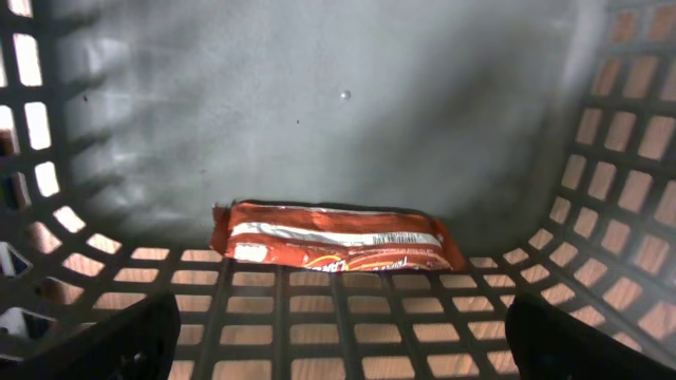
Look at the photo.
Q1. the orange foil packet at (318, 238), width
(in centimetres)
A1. 4.7 centimetres

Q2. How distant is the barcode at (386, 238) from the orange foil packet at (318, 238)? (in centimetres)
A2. 4.9 centimetres

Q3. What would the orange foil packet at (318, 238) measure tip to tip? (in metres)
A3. 0.183 metres

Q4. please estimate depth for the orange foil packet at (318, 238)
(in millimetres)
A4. 240 millimetres

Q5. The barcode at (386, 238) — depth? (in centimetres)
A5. 24.7 centimetres

